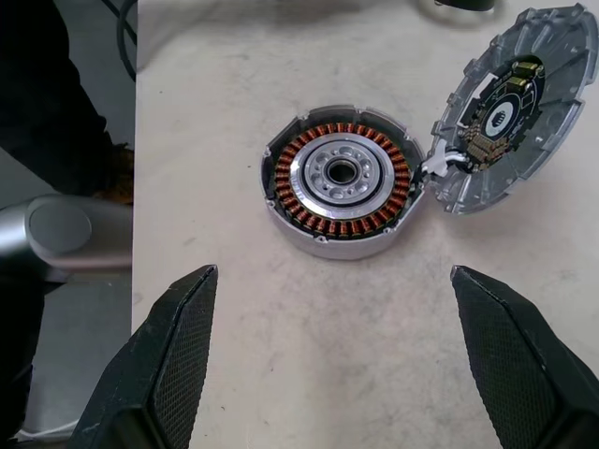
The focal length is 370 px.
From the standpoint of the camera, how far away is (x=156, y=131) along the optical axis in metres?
0.259

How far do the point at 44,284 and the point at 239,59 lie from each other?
0.304 metres

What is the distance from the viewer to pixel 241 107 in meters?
0.265

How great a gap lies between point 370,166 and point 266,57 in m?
0.141

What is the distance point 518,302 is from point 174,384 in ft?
0.245

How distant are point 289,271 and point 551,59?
0.149 m

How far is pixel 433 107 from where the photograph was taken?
25.5 cm

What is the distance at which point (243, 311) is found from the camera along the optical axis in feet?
0.647

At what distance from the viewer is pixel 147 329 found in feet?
0.243

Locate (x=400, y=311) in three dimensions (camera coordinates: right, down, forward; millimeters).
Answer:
(56, 46, 193)

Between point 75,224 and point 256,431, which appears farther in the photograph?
point 75,224

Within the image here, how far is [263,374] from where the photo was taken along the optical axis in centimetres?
18.2

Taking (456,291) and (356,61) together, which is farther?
(356,61)

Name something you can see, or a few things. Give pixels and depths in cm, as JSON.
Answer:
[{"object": "motor housing", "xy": [342, 181], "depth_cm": 20.9}]

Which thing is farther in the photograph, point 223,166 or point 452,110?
point 223,166

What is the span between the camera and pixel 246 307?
19.8 cm

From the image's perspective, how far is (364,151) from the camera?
0.212m

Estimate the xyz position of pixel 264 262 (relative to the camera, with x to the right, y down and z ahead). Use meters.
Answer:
(-0.016, 0.022, 0.210)
